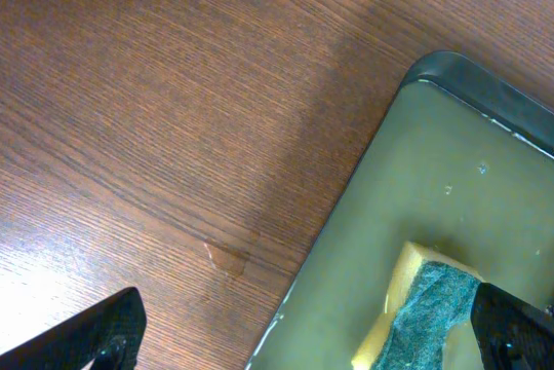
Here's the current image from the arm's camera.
If the two vertical halves of the frame changed places, would the sponge @ <434, 283> be found to the right of the centre line? No
Which way should the sponge @ <434, 283> slide to reach the nearer side edge of the photo, left or right? Right
With y measured downward from the top of the image, whose center has the lower y number, the sponge @ <434, 283> or the shallow pale liquid @ <454, 189>? The shallow pale liquid
